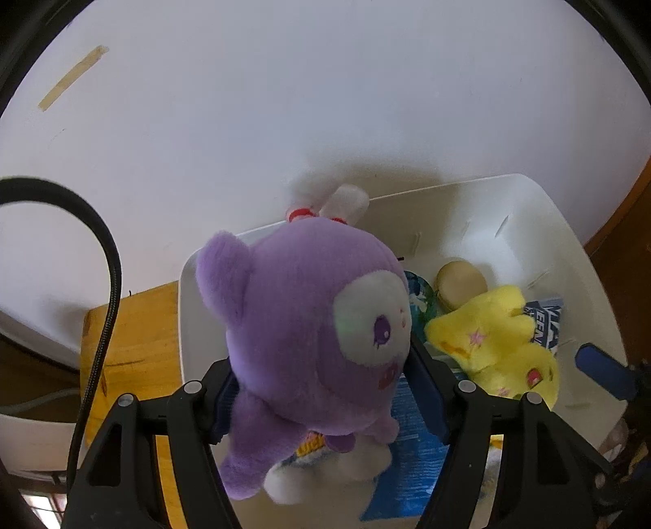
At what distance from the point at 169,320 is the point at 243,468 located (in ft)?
0.865

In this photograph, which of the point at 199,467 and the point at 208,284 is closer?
the point at 199,467

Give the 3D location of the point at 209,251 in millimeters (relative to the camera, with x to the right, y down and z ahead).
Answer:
(-36, -6, 71)

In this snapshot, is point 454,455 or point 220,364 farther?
point 220,364

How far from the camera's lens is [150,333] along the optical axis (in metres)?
0.257

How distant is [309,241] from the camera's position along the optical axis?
0.081 m

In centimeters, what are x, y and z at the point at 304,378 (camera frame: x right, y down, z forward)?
(-0.7, 3.5, 7.5)

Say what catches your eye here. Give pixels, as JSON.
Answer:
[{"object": "white bin", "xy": [569, 260]}]

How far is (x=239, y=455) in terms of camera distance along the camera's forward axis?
6.5cm

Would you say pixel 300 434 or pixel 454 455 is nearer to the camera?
pixel 454 455

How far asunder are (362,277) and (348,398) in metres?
0.044

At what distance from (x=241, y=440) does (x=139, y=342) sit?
11.30 inches

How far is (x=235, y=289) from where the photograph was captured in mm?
73

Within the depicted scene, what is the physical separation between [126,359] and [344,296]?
334 millimetres

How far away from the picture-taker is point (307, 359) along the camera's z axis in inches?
2.96

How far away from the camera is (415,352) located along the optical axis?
95 millimetres

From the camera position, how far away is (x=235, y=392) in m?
0.080

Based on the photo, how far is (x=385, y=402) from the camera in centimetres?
9.2
